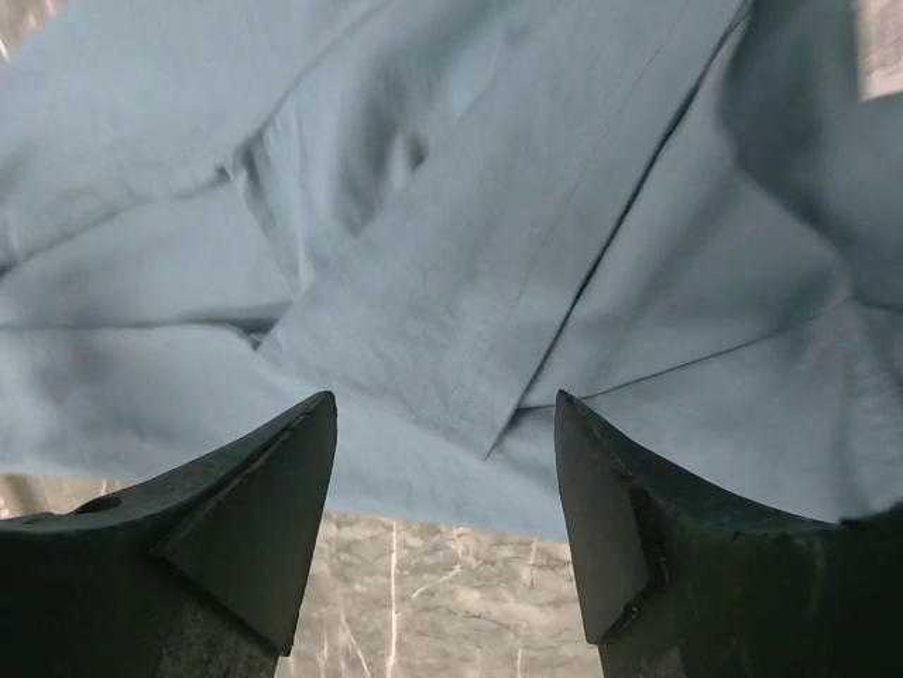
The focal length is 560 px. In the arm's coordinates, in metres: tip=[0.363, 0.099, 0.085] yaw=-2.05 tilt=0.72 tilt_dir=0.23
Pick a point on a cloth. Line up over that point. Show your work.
Cloth: pixel (443, 212)
Going straight down, the gripper lands at: (546, 327)
Offset right in the image ≈ -0.044 m
Offset up in the image ≈ 0.040 m
Image right, in the arm's axes = (cos(yaw), sin(yaw)) = (cos(-2.05), sin(-2.05)) = (-0.461, -0.887)
Image up, in the arm's axes = (-sin(yaw), cos(yaw)) = (0.887, -0.461)
Move = offset right * image right + offset up * image up = -0.044 * (-0.461, -0.887) + 0.040 * (0.887, -0.461) = (0.056, 0.021) m
New position = tip + move = (0.363, 0.099) + (0.056, 0.021) = (0.419, 0.120) m
Distance to move = sqrt(0.056^2 + 0.021^2) = 0.060 m
Already lined up (within 0.02 m)? 0.060 >= 0.02, so no
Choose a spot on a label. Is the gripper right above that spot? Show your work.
Label: pixel (876, 62)
Going straight down, the gripper lands at: (546, 327)
Offset right in the image ≈ 0.084 m
Offset up in the image ≈ 0.085 m
Image right, in the arm's axes = (cos(yaw), sin(yaw)) = (cos(-2.05), sin(-2.05)) = (-0.461, -0.887)
Image up, in the arm's axes = (-sin(yaw), cos(yaw)) = (0.887, -0.461)
Move = offset right * image right + offset up * image up = 0.084 * (-0.461, -0.887) + 0.085 * (0.887, -0.461) = (0.037, -0.114) m
New position = tip + move = (0.363, 0.099) + (0.037, -0.114) = (0.400, -0.015) m
Distance to move = sqrt(0.037^2 + (-0.114)^2) = 0.120 m
Lined up (within 0.02 m)? 0.120 >= 0.02, so no
